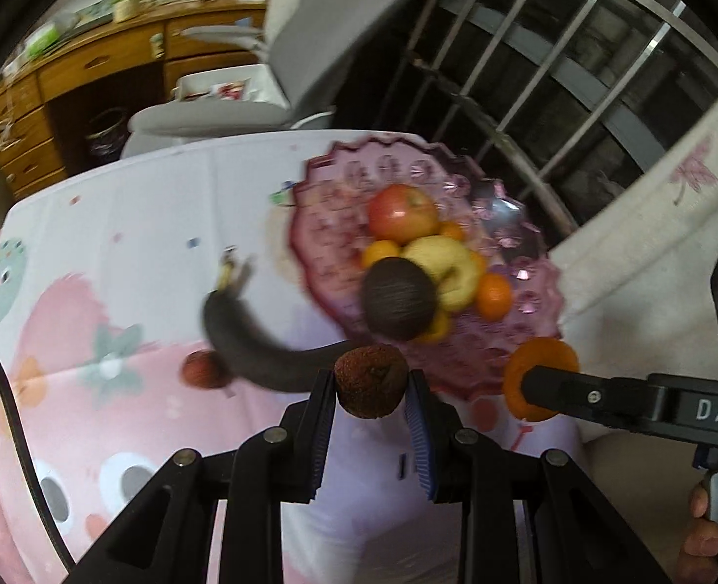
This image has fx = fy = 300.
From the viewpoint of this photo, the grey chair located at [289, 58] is 0.523 m away.
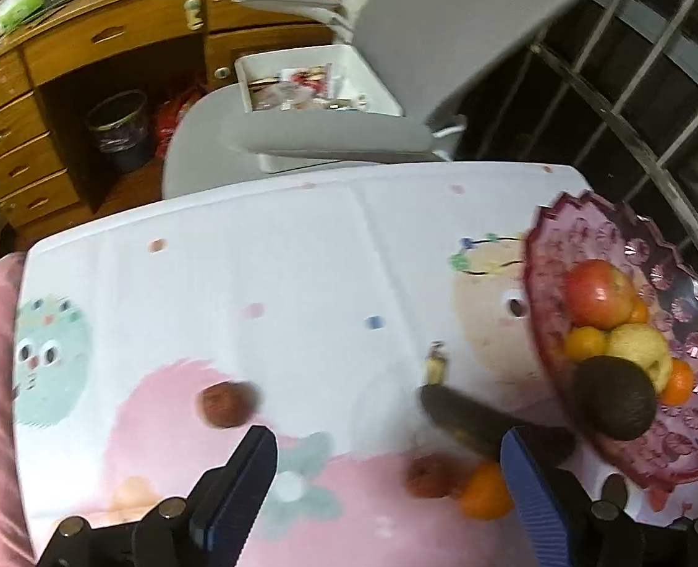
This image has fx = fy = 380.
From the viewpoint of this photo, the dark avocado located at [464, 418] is 0.216 m away.
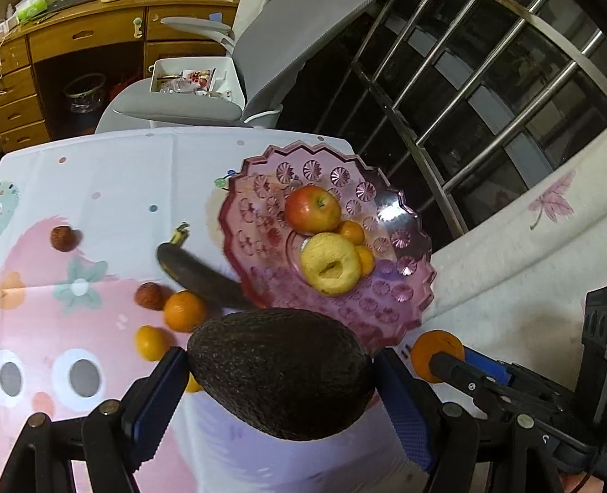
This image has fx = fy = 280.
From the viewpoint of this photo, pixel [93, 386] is 0.202 m away.
